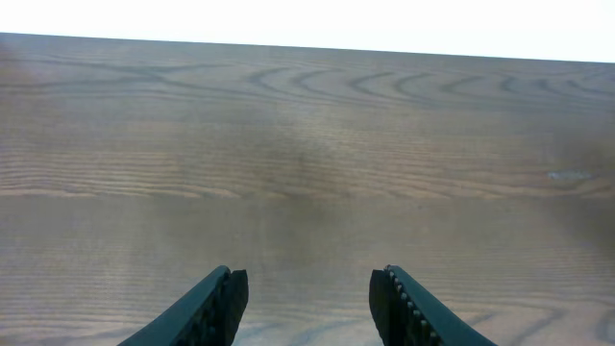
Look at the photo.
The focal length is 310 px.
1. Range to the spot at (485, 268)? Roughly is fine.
47 centimetres
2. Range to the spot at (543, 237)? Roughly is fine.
50 centimetres
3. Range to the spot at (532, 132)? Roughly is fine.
61 centimetres
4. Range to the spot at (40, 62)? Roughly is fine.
58 centimetres
